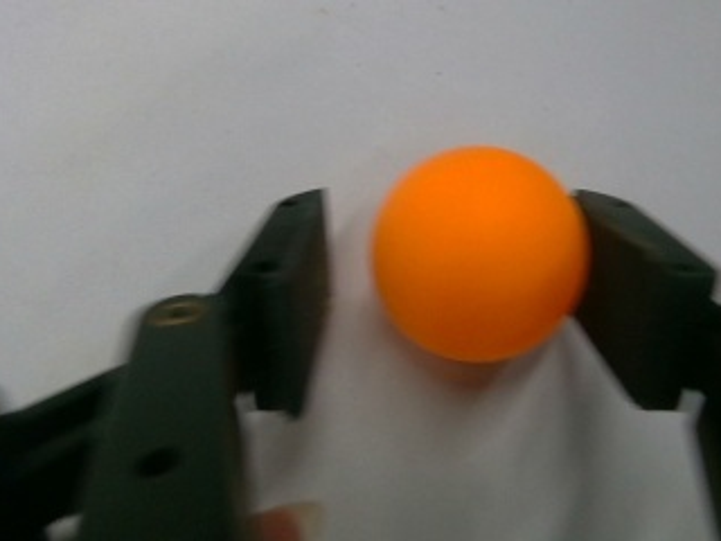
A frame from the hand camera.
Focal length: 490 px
Q1. Could you tell me the width of the orange ball? I need it in inches. Just the number.
A1. 1.4

Q2. Depth to the orange ball, please. I need it in inches. Just the number.
A2. 3.2

